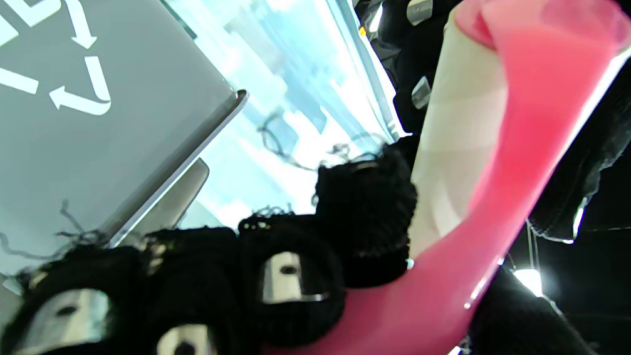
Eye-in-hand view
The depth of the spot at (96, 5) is 22 centimetres.
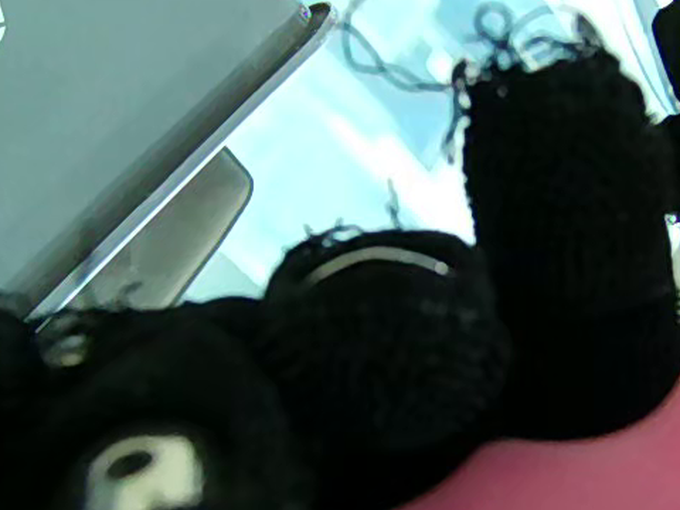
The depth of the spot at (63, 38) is 25 centimetres.
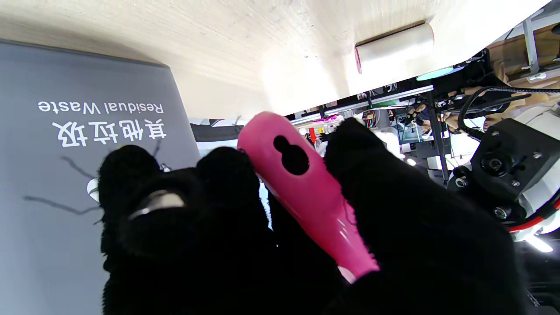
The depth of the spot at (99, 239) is 19 centimetres.
